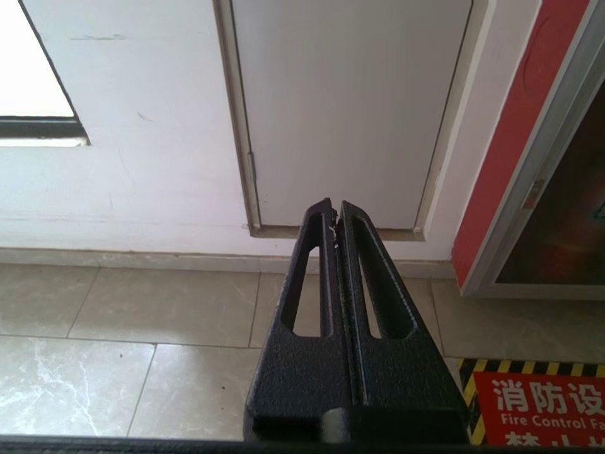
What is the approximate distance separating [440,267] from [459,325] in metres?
0.20

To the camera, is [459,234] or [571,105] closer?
[571,105]

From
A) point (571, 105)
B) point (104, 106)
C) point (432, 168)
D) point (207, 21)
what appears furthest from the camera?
point (432, 168)

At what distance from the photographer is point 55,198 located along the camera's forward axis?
4.192 feet

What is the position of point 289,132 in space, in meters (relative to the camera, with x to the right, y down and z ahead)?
(-0.035, -0.253, 1.096)

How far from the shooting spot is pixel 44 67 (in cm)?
105.0

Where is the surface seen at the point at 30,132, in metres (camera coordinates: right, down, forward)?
(-0.773, -0.270, 1.152)

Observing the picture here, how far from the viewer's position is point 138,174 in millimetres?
1189

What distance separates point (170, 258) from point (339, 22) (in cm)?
94.6

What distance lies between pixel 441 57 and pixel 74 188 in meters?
1.09

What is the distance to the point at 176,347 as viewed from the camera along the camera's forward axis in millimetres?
1273

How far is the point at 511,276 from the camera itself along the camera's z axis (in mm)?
1141

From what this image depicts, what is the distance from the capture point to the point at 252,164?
1178mm

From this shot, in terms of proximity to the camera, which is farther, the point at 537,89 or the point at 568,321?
the point at 568,321

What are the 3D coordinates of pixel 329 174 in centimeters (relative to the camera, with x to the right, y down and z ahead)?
(7.8, -15.1, 119.0)

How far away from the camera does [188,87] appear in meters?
0.99

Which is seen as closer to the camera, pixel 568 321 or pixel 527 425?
pixel 527 425

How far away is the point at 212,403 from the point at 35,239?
0.87 m

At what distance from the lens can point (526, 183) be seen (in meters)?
0.90

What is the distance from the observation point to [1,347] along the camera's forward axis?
4.225 feet

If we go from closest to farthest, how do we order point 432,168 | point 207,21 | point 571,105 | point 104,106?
1. point 571,105
2. point 207,21
3. point 104,106
4. point 432,168

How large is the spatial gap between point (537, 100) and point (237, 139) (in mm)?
700

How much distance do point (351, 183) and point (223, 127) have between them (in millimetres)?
399
